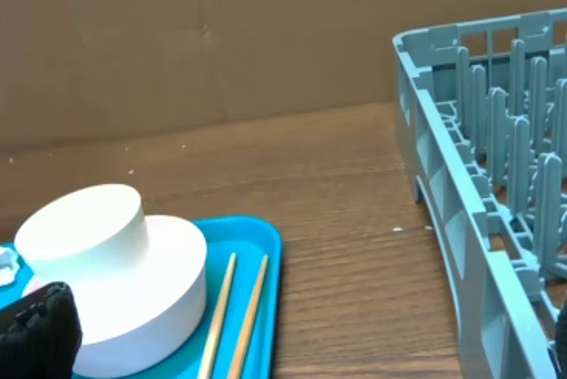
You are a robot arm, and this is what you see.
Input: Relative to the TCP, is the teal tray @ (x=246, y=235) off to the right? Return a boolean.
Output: False
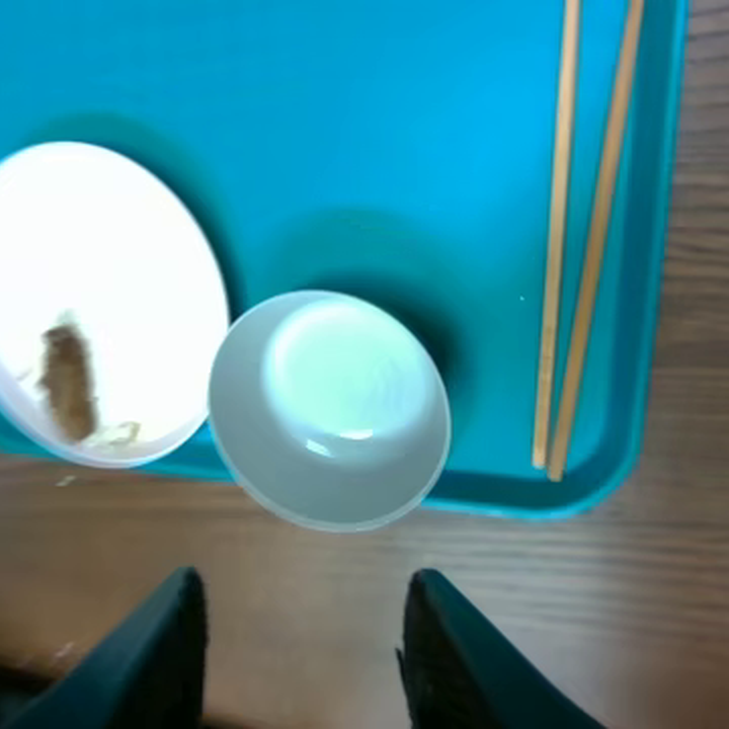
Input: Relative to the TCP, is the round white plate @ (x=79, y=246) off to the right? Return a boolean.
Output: False
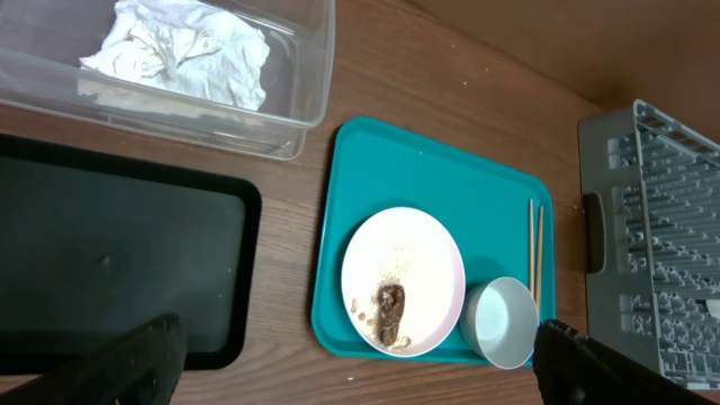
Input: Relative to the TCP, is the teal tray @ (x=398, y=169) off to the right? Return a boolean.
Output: True
